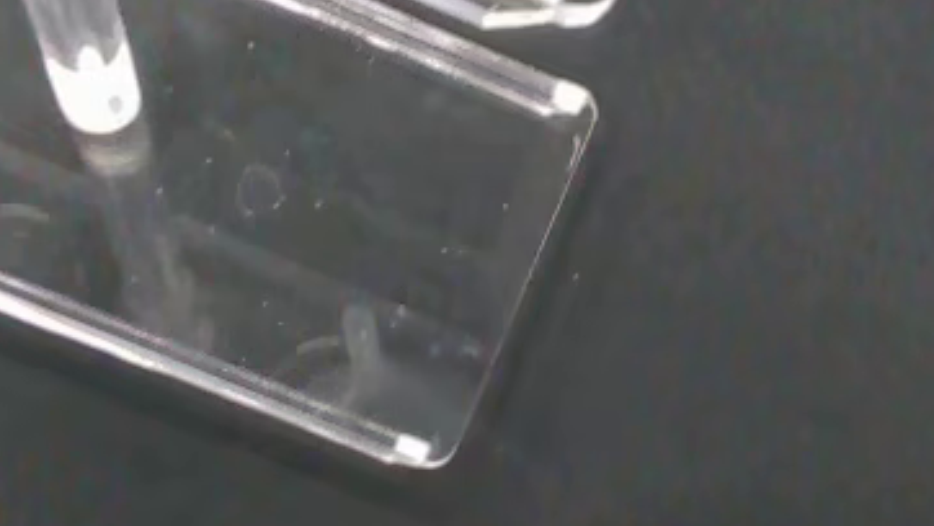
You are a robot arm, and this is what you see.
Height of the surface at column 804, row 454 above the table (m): 0.000
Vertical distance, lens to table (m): 0.333
